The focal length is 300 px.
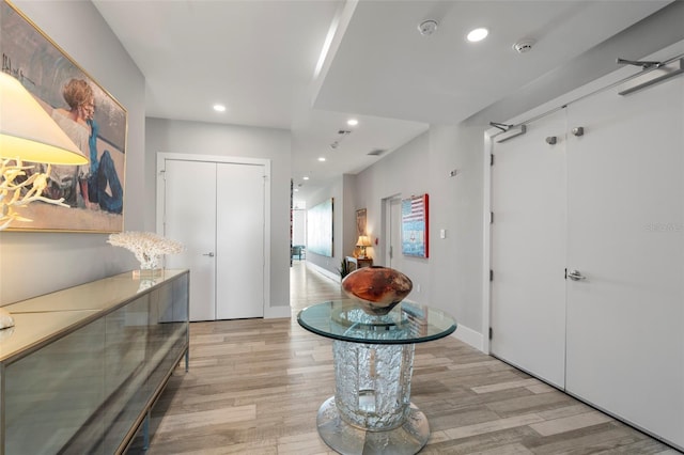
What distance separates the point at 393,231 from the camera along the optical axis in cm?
621

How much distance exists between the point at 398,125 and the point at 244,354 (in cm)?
366

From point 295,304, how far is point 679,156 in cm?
496

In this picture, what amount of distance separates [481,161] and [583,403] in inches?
90.7

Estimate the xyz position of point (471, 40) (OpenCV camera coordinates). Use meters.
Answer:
(0.88, -1.27, 2.04)

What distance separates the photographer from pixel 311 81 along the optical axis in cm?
315

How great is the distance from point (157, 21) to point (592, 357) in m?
4.11

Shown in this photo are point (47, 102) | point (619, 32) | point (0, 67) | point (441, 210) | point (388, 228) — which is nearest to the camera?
point (0, 67)

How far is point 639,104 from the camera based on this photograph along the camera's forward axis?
1.95 m

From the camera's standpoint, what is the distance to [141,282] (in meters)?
2.03

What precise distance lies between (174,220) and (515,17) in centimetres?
429

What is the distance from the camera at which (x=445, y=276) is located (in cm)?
389

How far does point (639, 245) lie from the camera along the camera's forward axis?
6.39ft

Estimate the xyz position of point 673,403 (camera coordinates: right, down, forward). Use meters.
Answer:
(1.96, 1.04, 1.78)

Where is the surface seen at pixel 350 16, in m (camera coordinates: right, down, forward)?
(0.05, -1.30, 1.85)

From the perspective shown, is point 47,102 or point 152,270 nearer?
point 47,102

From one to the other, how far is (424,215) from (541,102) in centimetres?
241

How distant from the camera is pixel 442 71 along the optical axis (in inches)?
95.1

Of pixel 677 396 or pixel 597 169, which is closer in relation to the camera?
pixel 677 396

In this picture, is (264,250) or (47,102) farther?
(264,250)

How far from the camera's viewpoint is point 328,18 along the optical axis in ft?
7.36

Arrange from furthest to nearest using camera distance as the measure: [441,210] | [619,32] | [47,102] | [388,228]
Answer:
[388,228]
[441,210]
[619,32]
[47,102]

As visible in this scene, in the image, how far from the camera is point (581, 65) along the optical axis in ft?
7.61
